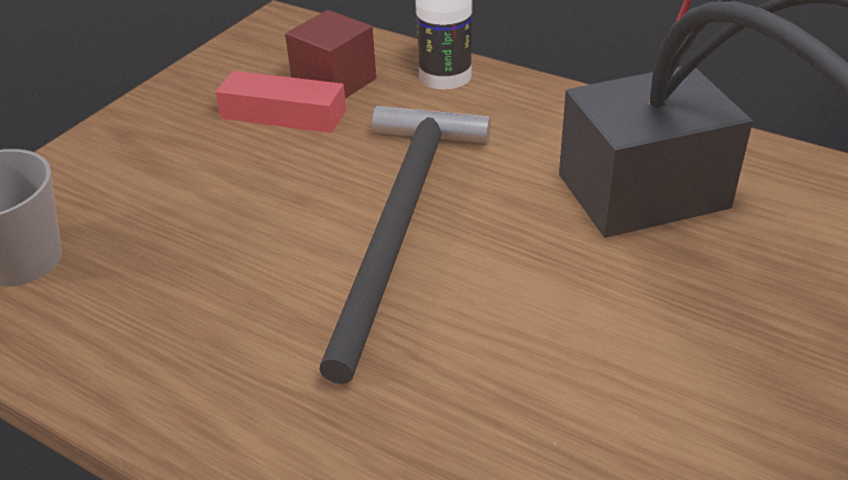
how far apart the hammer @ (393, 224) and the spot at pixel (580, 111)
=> ~178 mm
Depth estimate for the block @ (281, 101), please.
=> ~874 mm
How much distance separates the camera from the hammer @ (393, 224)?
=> ~735 mm
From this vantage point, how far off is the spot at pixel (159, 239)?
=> ~768 mm
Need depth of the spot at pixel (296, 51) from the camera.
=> ~915 mm
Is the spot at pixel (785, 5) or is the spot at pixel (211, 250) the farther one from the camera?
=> the spot at pixel (211, 250)
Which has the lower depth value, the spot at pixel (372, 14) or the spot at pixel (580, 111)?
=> the spot at pixel (580, 111)
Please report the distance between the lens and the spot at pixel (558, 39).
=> ~2380 mm
